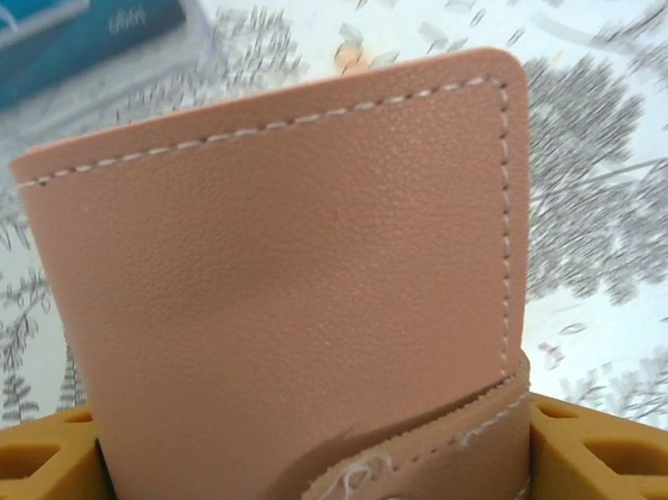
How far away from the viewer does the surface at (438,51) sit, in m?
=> 0.171 meters
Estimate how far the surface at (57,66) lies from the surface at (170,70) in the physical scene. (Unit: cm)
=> 3.6 centimeters
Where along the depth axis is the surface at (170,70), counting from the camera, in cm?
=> 16.3 centimeters
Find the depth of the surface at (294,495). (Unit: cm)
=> 6.3 centimeters
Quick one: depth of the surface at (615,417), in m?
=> 0.079 meters
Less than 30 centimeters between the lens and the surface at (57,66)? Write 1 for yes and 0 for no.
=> 1
